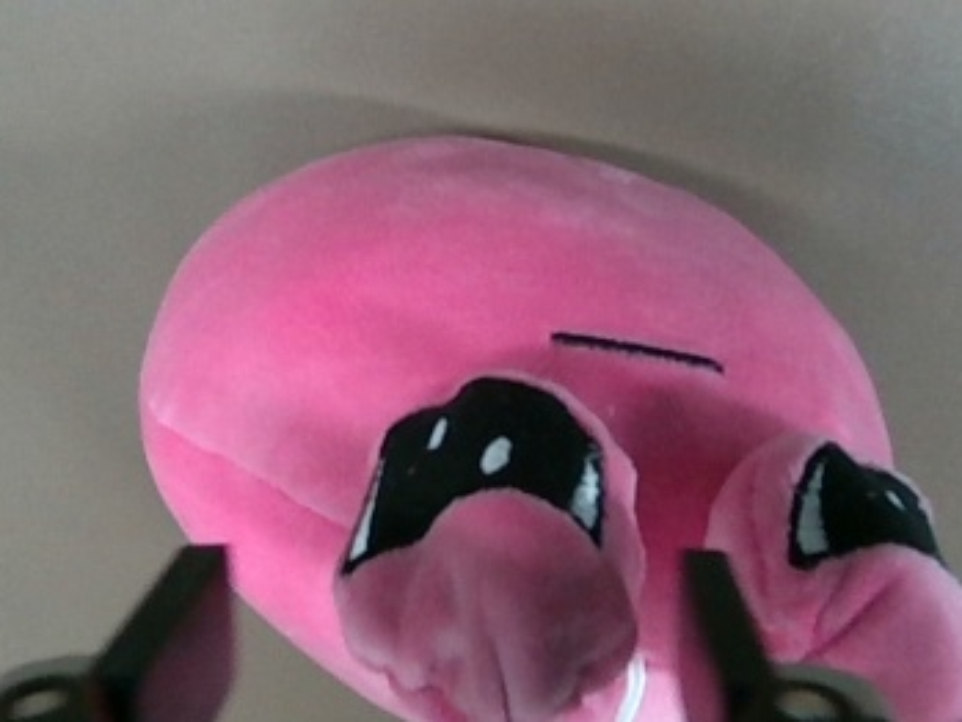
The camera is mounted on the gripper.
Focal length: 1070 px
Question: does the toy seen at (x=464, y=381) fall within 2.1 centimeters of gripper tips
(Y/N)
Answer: N

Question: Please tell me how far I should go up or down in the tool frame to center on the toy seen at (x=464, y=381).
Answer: up: 3.4 centimeters

